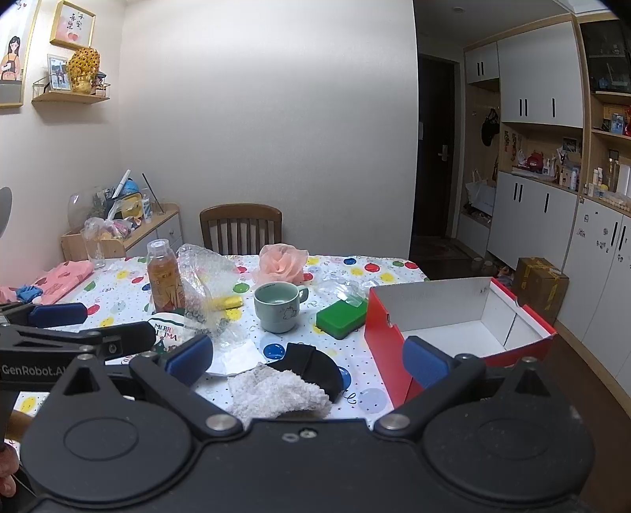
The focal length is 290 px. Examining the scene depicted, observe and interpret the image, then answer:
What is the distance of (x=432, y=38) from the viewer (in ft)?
7.145

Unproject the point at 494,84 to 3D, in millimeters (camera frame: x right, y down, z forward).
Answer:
(1836, -1827, 2048)

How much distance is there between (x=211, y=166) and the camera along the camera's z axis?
1.387m

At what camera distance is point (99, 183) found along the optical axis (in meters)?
1.134

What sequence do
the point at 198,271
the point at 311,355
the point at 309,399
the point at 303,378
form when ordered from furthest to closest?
1. the point at 198,271
2. the point at 311,355
3. the point at 303,378
4. the point at 309,399

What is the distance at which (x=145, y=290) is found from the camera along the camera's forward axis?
70.1 centimetres

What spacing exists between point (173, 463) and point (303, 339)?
506 mm

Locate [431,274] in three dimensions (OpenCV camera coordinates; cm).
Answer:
(107.4, 5.0, 243.6)

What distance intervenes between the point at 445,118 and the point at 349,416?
3316 mm

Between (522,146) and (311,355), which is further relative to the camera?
(522,146)

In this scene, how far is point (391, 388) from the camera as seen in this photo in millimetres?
397

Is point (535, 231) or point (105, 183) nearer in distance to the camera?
point (105, 183)

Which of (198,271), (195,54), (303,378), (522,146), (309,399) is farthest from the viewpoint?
(522,146)

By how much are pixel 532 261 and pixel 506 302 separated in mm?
1693

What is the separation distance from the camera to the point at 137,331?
156 mm

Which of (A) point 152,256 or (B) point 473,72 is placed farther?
(B) point 473,72

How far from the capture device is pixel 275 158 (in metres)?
1.392

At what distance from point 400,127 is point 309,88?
50.4cm

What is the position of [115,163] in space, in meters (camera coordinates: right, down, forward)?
(-1.043, -0.569, 1.263)

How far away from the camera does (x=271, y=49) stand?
1158 mm

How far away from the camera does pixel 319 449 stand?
0.159ft

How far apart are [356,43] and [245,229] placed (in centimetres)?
115.1

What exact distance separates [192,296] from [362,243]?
1.230 m
